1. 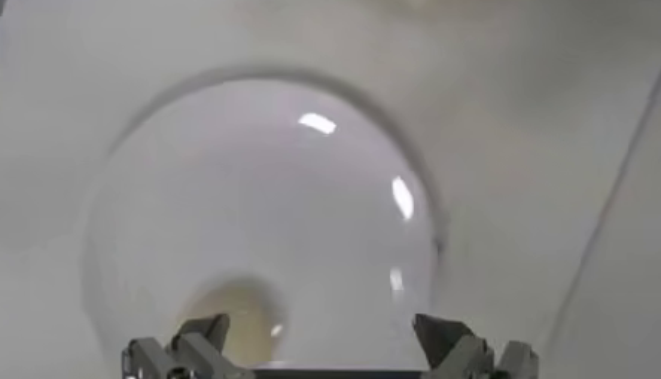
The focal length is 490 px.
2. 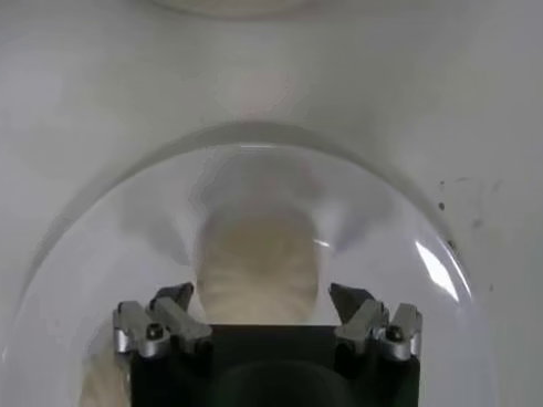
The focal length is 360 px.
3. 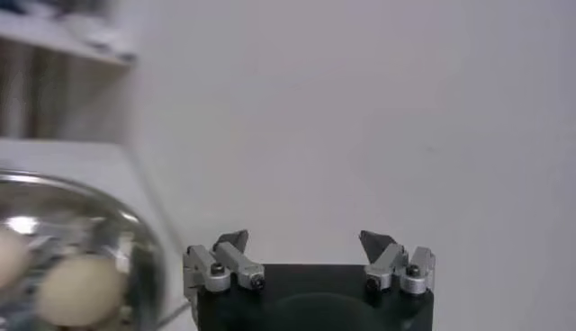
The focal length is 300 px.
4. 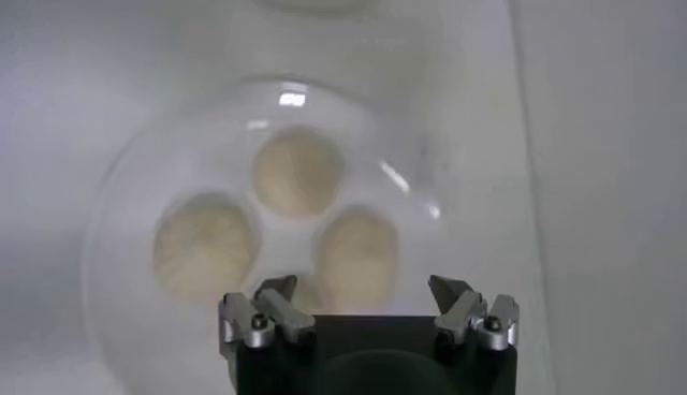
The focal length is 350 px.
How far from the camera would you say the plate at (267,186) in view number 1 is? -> The camera's distance to the plate at (267,186) in view number 1 comes out to 442 millimetres.
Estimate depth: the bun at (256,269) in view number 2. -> Relative to the camera, the bun at (256,269) in view number 2 sits at a depth of 248 millimetres.
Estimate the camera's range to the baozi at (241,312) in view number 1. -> Measured from the camera, the baozi at (241,312) in view number 1 is 441 millimetres away.
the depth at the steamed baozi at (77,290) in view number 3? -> The z-distance from the camera to the steamed baozi at (77,290) in view number 3 is 300 millimetres.
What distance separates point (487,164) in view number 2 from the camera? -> The camera sees point (487,164) in view number 2 at a depth of 290 millimetres.
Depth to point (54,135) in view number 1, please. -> From the lens, point (54,135) in view number 1 is about 414 millimetres away.
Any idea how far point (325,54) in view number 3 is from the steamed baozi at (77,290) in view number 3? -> Straight-line distance, point (325,54) in view number 3 to the steamed baozi at (77,290) in view number 3: 393 millimetres.
